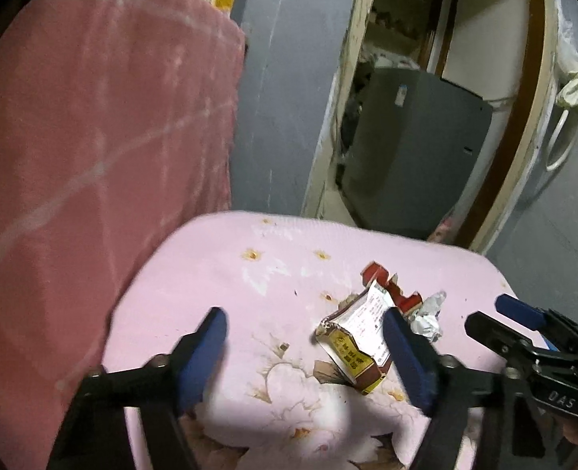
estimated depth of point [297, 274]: 0.202 m
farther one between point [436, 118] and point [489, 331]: point [436, 118]
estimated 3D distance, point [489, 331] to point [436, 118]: 1.011 m
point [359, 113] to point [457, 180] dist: 0.696 m
